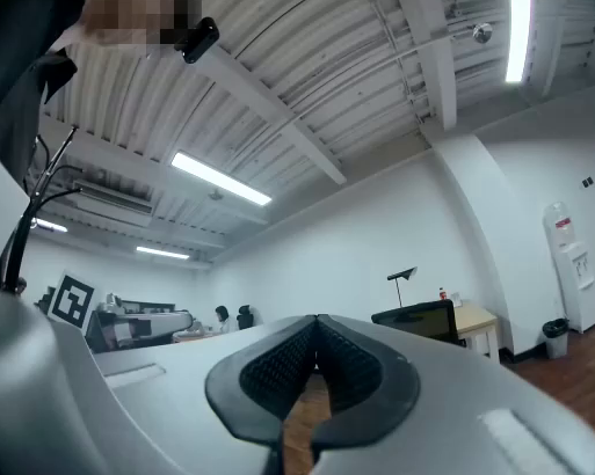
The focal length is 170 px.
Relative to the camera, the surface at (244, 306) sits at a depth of 366 cm.
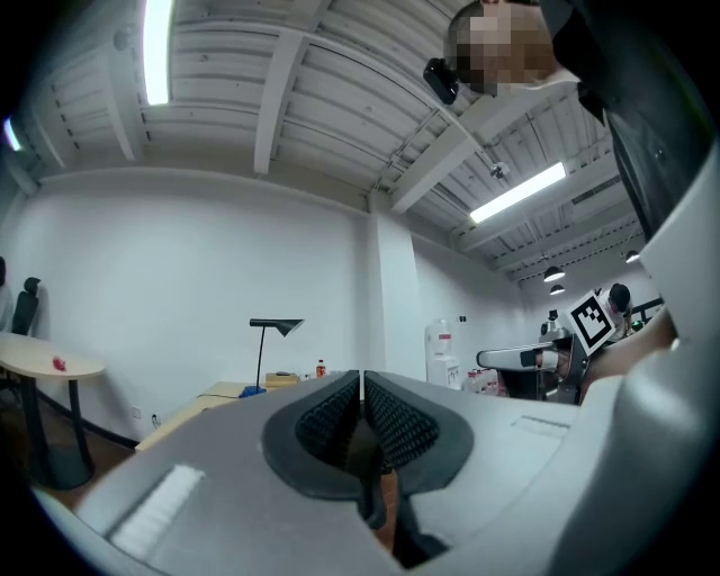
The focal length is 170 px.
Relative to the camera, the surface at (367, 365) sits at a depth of 165 cm.
